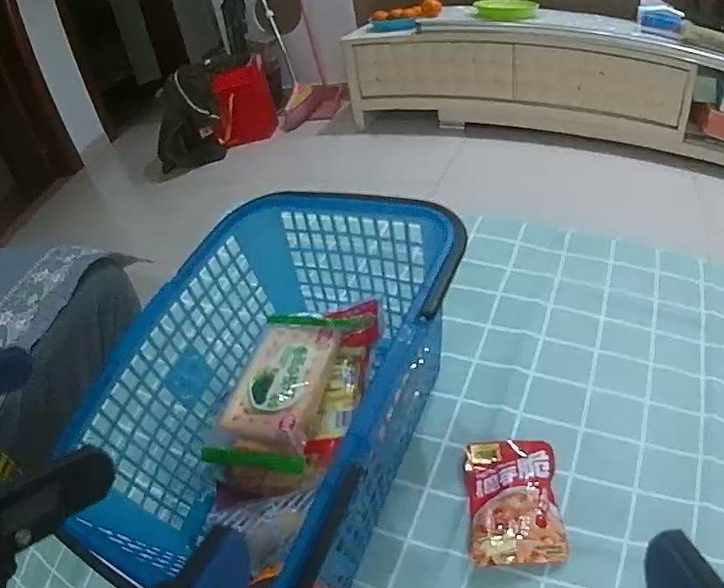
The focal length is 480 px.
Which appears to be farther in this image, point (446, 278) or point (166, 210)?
point (166, 210)

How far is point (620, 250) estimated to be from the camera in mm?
360

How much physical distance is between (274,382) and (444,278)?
0.12 m

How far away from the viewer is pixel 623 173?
1.14 meters

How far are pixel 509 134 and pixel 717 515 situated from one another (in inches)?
52.89

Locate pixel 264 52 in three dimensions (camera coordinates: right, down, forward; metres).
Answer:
(-0.398, -0.929, 1.638)

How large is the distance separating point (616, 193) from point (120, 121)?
2.76m

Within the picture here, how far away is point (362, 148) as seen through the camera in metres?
1.45

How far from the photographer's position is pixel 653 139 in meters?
1.15

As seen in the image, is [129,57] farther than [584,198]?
Yes

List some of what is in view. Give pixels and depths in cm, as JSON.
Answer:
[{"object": "teal checked cloth", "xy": [717, 411], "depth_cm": 24.0}, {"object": "blue plastic basket", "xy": [358, 205], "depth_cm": 27.8}, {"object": "red snack pouch", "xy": [515, 505], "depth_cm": 22.3}]

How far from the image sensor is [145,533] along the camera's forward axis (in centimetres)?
24.5

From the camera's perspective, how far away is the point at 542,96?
122.0 centimetres

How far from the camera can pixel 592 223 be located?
1004mm

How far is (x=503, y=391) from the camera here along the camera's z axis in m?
0.29

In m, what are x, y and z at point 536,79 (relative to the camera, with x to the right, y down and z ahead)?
(0.453, -0.626, 1.193)

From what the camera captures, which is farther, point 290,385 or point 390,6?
point 390,6

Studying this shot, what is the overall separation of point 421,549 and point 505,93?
1.32 metres
